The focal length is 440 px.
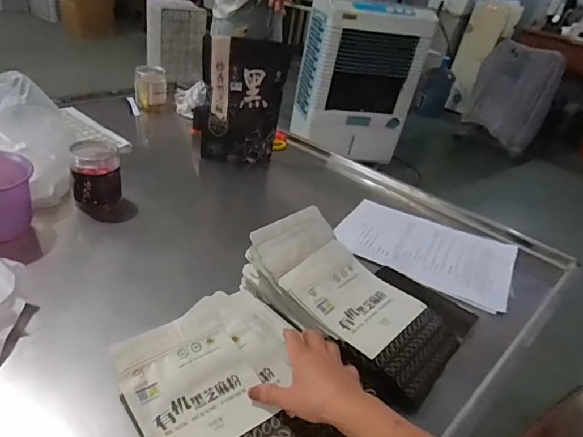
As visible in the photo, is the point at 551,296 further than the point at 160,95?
No

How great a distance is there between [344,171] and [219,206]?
31.7cm

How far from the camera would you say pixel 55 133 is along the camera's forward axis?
0.799m

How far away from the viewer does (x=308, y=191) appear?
1.163 meters

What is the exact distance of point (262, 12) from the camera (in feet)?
6.025

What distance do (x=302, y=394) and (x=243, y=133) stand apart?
717mm

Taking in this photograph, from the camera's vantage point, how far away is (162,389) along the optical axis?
1.430 feet

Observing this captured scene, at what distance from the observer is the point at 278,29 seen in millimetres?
1895

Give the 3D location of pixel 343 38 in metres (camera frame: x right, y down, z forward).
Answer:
(0.277, -1.019, 2.730)

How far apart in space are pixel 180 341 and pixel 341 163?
2.453 feet

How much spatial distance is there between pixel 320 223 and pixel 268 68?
45.4 centimetres

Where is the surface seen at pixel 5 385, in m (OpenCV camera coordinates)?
(-0.327, 0.189, 0.445)

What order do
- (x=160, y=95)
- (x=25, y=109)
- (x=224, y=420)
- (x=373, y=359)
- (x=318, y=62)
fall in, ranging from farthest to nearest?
(x=318, y=62) → (x=160, y=95) → (x=25, y=109) → (x=373, y=359) → (x=224, y=420)

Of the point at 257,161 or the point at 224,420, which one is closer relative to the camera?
the point at 224,420

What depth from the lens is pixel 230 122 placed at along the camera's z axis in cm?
99.6

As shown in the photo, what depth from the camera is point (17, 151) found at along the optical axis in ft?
2.248

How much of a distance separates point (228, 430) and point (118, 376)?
0.132 metres

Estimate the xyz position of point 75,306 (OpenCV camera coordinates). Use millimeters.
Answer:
(-304, 123, 572)

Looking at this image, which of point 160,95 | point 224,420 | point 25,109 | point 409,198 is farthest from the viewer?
point 160,95

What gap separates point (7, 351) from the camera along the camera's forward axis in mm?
468

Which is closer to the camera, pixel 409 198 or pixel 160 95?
pixel 409 198

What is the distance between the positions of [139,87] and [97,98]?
0.564ft

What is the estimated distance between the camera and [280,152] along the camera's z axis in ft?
3.864
